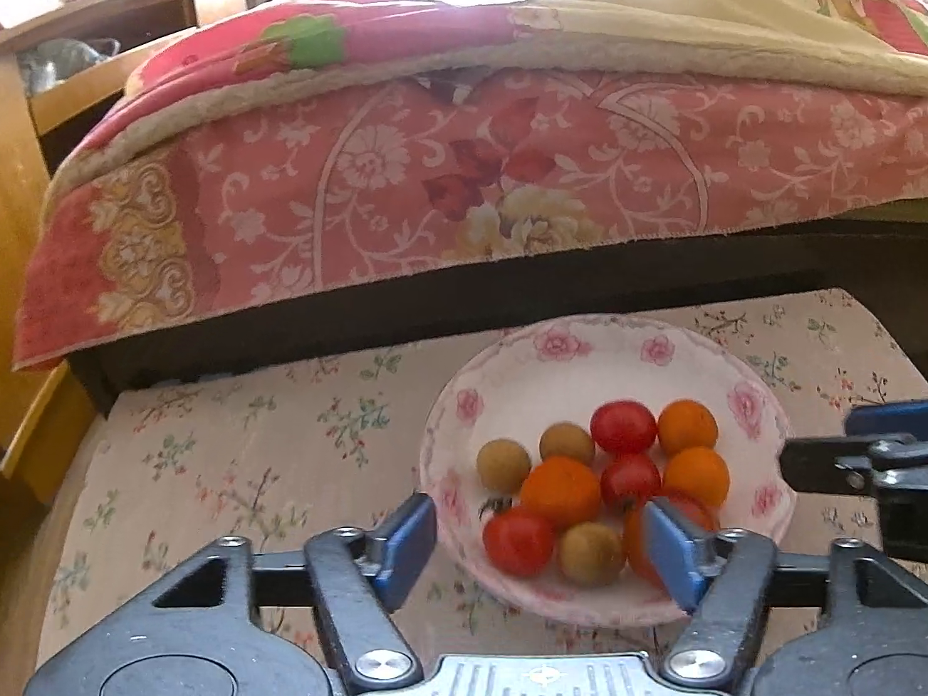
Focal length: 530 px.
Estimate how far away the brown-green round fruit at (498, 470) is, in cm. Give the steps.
True span ≈ 2.6 cm
Endpoints: (488, 488), (516, 442)
Span in pixels = √((516 - 488)² + (488 - 442)²) = 54 px
Distance = focal length × true span / span in pixels = 530 × 2.6 / 54 = 25.5 cm
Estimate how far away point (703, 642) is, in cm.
6.4
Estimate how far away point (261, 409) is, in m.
0.305
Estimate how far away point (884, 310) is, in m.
0.410
